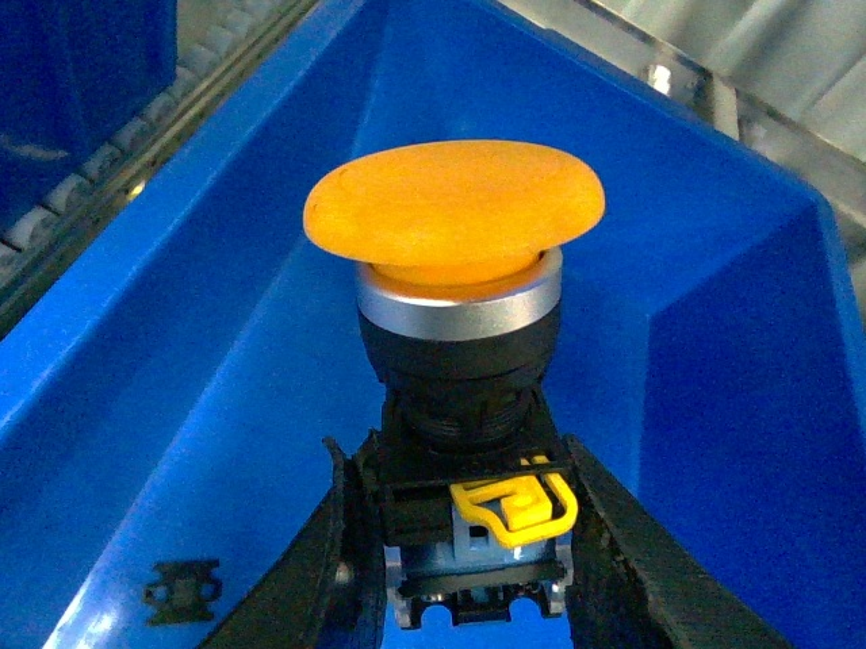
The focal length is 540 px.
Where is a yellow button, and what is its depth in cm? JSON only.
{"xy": [458, 212], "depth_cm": 6.8}
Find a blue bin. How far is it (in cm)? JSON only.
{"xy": [176, 445], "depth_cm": 30.1}
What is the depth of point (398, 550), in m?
0.081
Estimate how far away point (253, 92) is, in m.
0.232
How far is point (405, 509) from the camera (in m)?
0.080
